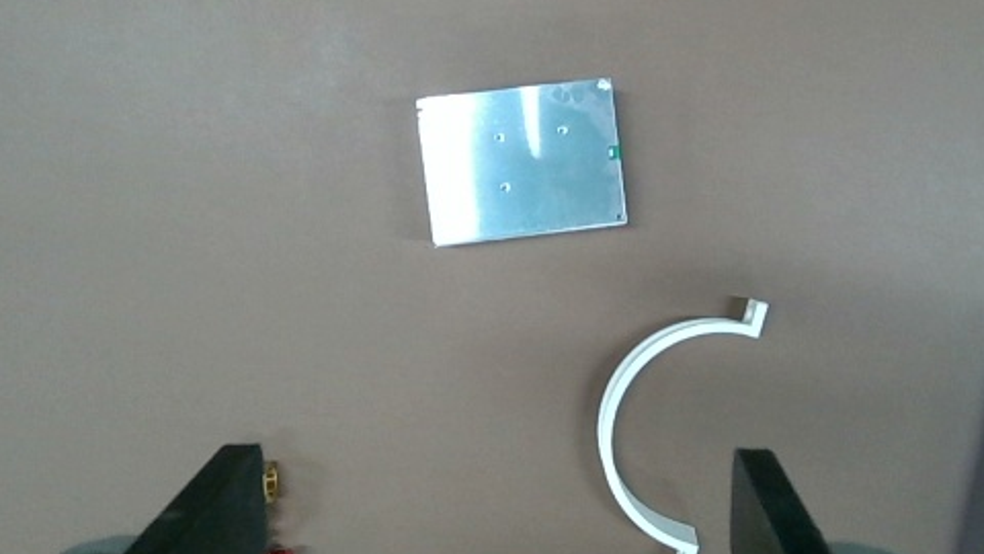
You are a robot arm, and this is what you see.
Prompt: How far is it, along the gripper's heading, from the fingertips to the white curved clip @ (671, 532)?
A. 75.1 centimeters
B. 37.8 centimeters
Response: B

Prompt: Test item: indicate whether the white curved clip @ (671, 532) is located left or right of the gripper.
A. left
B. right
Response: B

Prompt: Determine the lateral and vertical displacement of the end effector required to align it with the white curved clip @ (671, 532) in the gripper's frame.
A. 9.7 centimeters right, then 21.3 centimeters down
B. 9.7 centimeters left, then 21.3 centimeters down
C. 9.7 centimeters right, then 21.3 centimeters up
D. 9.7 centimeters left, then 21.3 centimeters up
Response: A

